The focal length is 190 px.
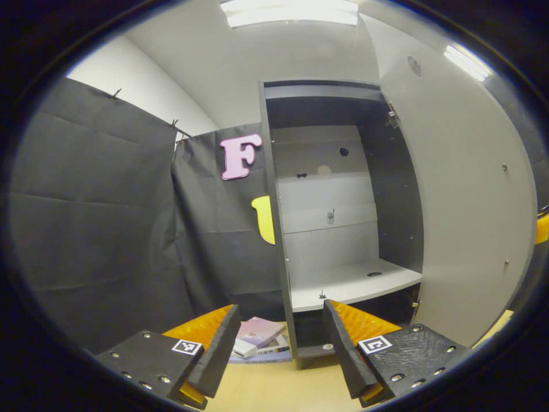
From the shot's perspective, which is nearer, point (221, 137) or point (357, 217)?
point (357, 217)

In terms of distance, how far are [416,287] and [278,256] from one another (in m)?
0.437

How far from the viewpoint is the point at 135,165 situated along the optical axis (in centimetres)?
79.5

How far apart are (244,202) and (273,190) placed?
747 millimetres

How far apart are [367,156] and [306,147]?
26.2cm

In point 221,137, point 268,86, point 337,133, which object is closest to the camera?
point 268,86

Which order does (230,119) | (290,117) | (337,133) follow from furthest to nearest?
(230,119) > (337,133) > (290,117)

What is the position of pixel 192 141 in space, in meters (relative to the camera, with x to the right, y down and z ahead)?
(-0.645, -0.576, 1.255)

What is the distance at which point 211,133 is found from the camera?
4.171ft

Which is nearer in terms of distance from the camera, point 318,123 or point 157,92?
point 318,123

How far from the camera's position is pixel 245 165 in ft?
3.820

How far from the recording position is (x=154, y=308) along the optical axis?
2.154ft

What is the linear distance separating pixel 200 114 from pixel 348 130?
2705 millimetres

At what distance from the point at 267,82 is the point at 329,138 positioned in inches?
14.96

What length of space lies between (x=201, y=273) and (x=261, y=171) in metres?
0.815

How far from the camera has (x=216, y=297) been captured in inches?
36.98

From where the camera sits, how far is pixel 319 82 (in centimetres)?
44.0

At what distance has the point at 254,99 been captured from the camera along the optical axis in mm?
2518

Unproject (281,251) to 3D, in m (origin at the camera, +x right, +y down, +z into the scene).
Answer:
(0.014, 0.104, 0.357)

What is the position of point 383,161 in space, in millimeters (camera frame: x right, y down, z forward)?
(385, -179, 548)

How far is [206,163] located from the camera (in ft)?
3.870

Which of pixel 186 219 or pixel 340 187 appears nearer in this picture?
pixel 340 187

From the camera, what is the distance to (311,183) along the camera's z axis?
2.241ft
